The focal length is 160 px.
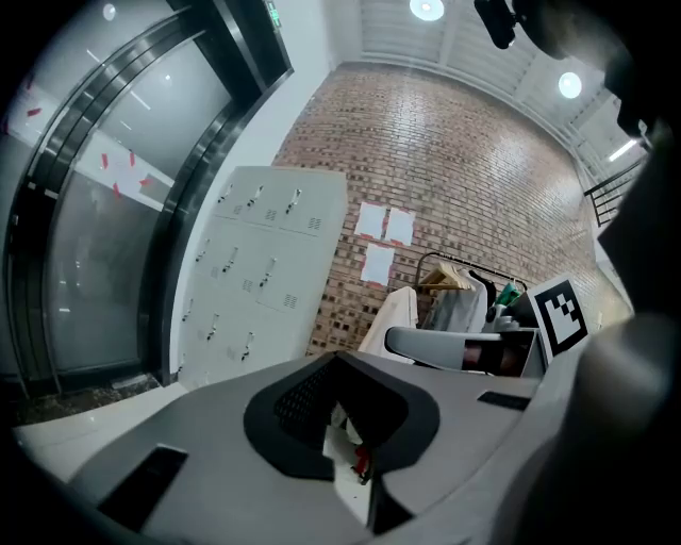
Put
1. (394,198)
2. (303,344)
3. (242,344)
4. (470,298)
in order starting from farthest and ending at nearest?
(394,198) > (303,344) > (242,344) > (470,298)

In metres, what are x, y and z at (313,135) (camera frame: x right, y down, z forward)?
(-0.305, -1.557, 1.526)

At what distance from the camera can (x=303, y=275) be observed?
2.758ft

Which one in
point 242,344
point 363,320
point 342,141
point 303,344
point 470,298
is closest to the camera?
point 470,298

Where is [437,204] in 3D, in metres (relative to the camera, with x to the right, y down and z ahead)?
(0.891, -0.593, 1.269)

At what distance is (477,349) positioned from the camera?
9.7 cm

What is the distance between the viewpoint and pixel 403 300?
90.7 centimetres

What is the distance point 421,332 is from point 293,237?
0.860m

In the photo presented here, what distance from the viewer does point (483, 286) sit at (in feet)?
2.275

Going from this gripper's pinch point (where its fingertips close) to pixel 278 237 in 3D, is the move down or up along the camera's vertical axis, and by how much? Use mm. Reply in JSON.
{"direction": "up", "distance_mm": 240}

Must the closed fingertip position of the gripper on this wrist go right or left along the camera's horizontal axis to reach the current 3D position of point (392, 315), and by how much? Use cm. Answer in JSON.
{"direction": "right", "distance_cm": 29.5}

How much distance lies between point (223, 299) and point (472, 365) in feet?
3.710

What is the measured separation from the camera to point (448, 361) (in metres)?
0.105

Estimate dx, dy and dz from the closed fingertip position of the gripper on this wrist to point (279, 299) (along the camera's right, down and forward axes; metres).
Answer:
(-0.336, 0.108, 0.723)

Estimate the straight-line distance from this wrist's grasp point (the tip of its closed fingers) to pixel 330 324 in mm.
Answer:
1158

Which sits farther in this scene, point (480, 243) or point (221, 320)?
point (480, 243)

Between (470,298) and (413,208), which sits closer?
(470,298)

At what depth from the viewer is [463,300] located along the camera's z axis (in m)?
0.799

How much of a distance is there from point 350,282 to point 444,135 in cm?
210.1

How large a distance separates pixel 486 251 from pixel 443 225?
0.511 metres

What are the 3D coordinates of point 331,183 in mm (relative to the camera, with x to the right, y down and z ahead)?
(-51, -531, 913)

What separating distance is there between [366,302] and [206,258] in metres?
1.198

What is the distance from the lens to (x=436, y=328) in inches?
37.20

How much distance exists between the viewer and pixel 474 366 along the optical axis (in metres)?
0.096

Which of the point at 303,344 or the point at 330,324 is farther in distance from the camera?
the point at 330,324

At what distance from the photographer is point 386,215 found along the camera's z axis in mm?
1287

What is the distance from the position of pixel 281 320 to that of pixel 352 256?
0.723 metres
